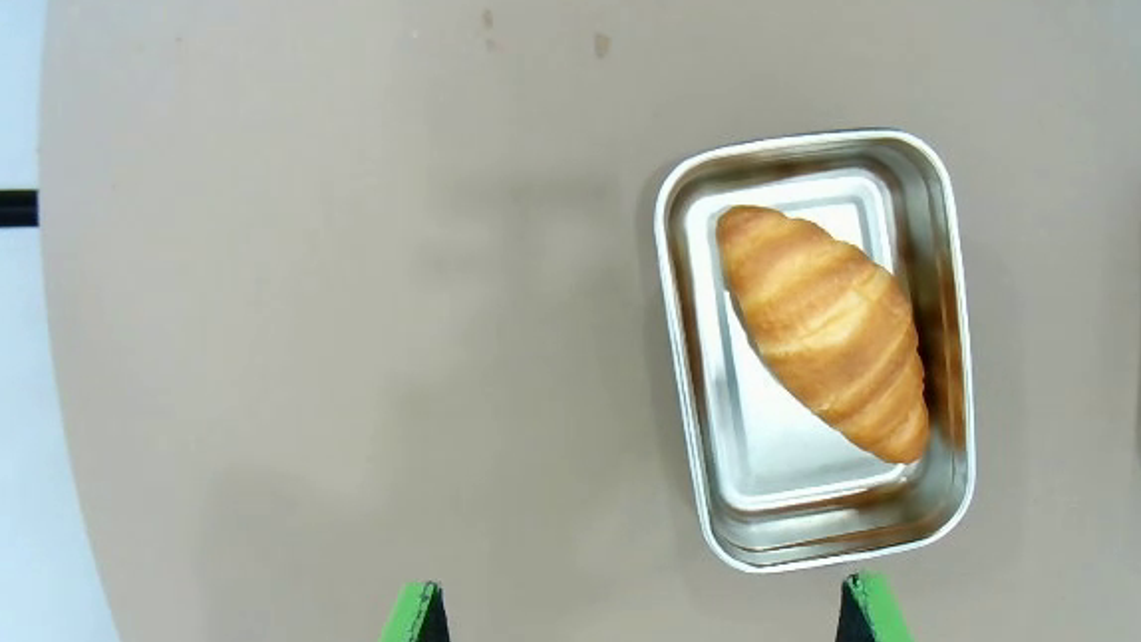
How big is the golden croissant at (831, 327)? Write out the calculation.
Physical size ≈ 12.0 cm
Edge pixels: (717, 237), (923, 399)
Size in pixels = √((923 - 717)² + (399 - 237)²) = 262 px
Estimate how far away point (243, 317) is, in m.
0.358
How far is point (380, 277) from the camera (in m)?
0.349
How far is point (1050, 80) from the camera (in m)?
0.306
